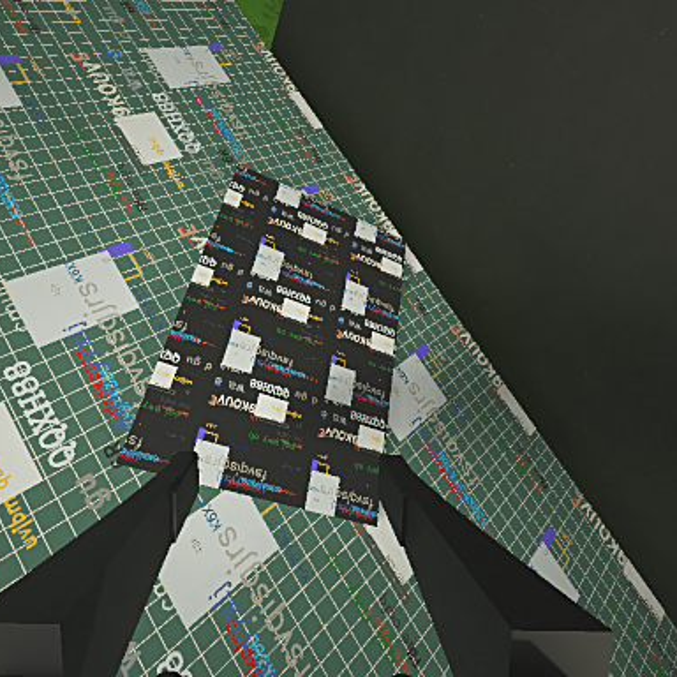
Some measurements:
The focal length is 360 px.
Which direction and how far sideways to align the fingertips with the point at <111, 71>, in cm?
14.8 centimetres to the left.
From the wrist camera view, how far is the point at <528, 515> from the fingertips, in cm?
Roughly 25.8 centimetres.
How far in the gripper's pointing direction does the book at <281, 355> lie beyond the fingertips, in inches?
Roughly 4.6 inches.
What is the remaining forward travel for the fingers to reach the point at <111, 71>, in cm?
Roughly 19.0 centimetres.
